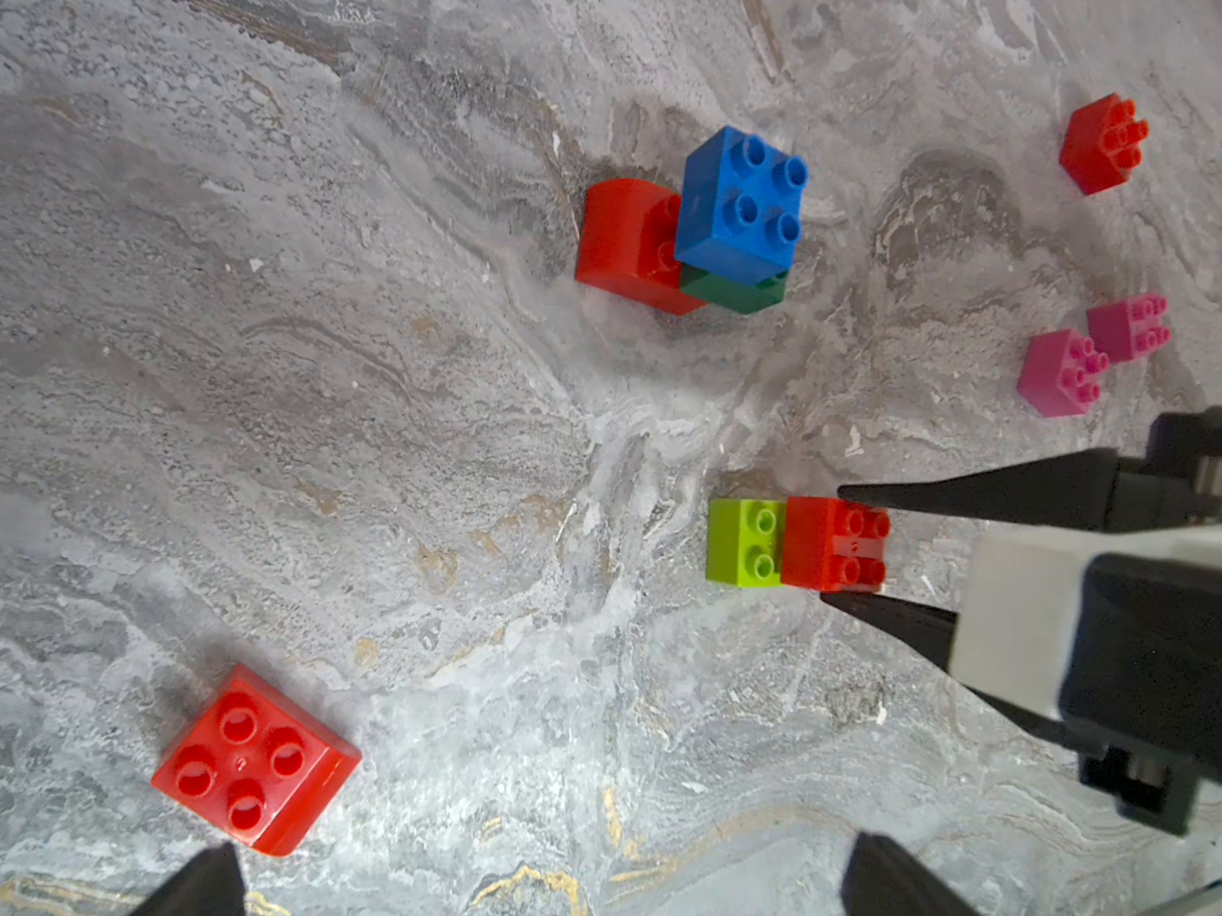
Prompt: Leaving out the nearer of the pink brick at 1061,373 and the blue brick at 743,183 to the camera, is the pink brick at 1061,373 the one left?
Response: yes

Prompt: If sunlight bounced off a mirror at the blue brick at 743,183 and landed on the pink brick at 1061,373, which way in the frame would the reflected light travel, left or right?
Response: right

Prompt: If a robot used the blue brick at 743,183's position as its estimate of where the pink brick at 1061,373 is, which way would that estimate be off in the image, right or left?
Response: left

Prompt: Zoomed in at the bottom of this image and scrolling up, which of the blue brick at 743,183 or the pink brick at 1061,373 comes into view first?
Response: the pink brick

